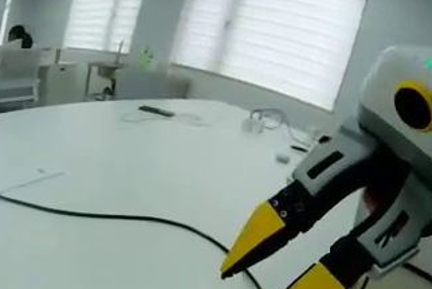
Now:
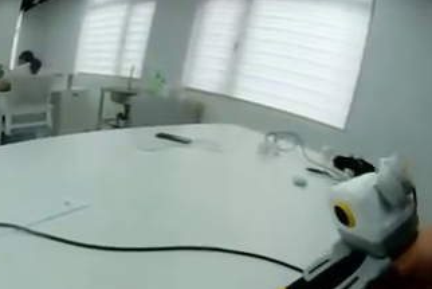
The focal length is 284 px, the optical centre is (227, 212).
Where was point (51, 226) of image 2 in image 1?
[24, 192]
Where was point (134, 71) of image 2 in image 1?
[123, 47]
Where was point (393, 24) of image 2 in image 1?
[388, 11]
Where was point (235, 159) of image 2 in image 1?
[217, 133]
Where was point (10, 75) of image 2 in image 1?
out of view
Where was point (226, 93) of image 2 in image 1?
[214, 70]
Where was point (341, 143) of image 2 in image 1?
[328, 124]
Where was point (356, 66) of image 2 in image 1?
[347, 49]
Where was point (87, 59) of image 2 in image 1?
[76, 34]
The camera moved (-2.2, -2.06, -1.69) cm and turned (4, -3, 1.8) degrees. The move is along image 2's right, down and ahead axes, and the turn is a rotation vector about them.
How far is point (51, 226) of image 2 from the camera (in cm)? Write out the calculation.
In image 1: (24, 192)
Lens distortion: too large to triangulate
Depth ~ 47.6 cm
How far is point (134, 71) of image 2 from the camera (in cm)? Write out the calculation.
In image 1: (123, 47)
Lens distortion: too large to triangulate
Depth ~ 318.4 cm
